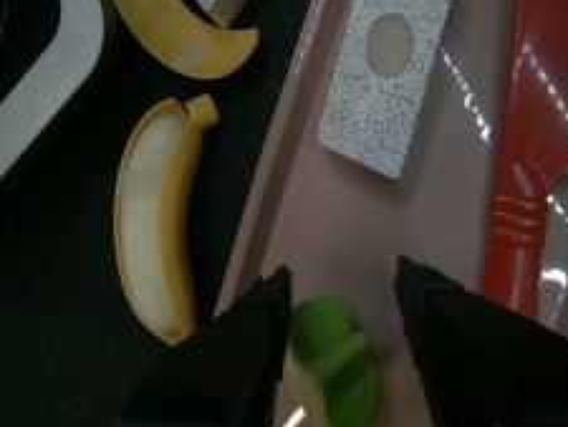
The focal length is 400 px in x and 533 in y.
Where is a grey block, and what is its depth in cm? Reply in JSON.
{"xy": [382, 77], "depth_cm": 15.8}
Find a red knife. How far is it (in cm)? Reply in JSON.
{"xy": [541, 142], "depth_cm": 15.6}
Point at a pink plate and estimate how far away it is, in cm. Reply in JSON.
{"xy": [440, 223], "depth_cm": 17.5}
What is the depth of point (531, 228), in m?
0.158
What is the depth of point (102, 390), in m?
0.214
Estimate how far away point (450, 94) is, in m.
0.172
